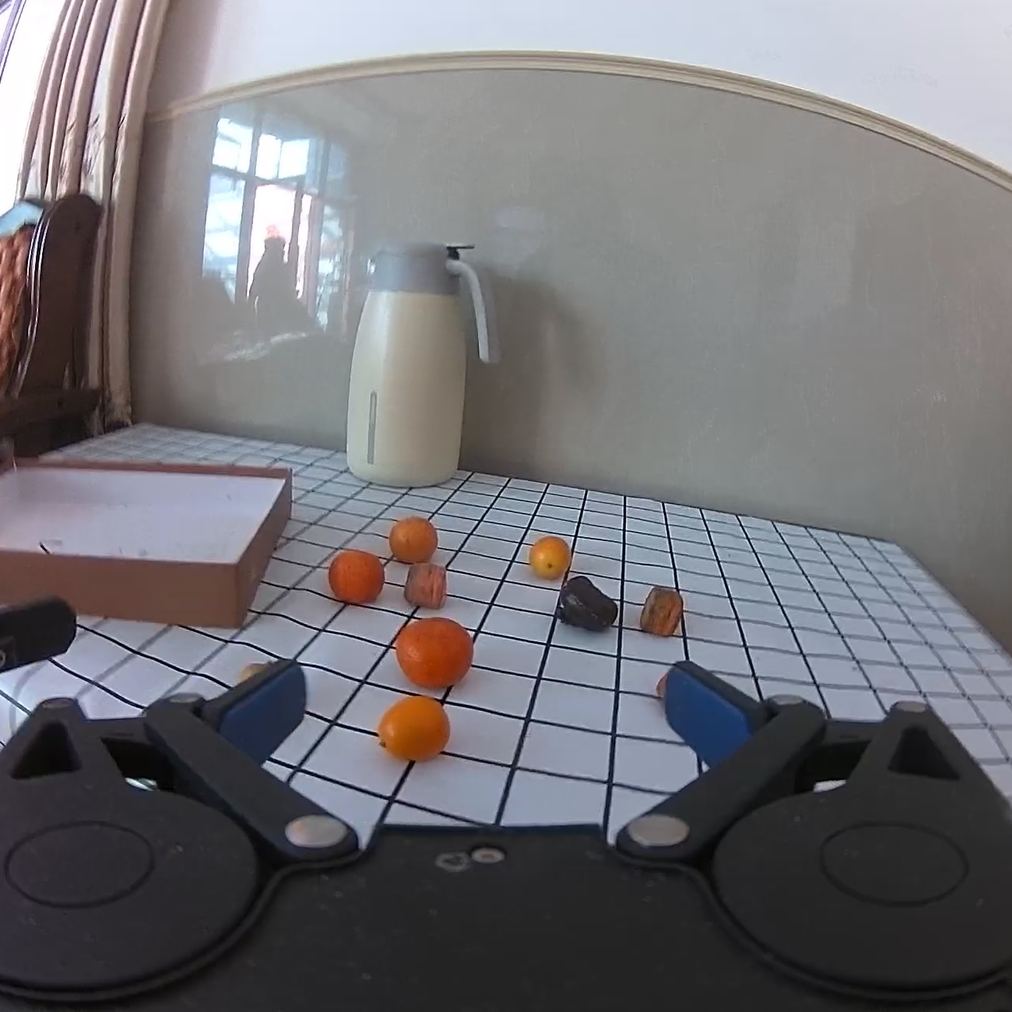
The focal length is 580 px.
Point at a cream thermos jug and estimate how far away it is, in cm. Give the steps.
Location: (406, 382)
Opposite edges: (352, 357), (467, 369)
Span in pixels = √((467 − 352)² + (369 − 357)²) = 116 px
Real span ≈ 13.0 cm
Distance from the camera = focal length × real span ÷ span in pixels = 580 × 13.0 ÷ 116 = 65.0 cm
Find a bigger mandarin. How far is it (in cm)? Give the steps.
Location: (435, 652)
Opposite edges: (395, 654), (473, 654)
Span in pixels = 473 − 395 = 78 px
Real span ≈ 4.4 cm
Distance from the camera = focal length × real span ÷ span in pixels = 580 × 4.4 ÷ 78 = 32.7 cm
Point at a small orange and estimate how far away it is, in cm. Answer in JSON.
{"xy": [414, 729], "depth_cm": 25.8}
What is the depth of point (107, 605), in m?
0.33
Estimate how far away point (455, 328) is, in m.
0.61
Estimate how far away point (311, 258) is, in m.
0.72
